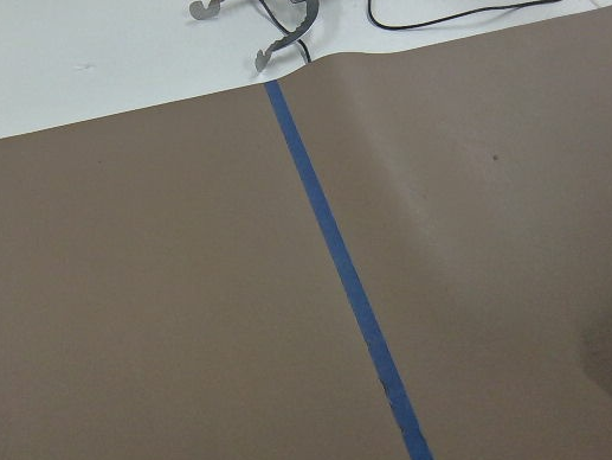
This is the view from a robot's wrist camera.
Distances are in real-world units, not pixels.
Prompt: Compute the norm of the vector from pixel (199,146) to pixel (194,358). Roughly is fine.
Response: ~15 cm

Prompt: Camera distance of pixel (475,274)? Roughly is fine.
Response: ~32 cm

Prompt: Of the two, pixel (199,146) and pixel (194,358), which one is farther back?
Response: pixel (199,146)

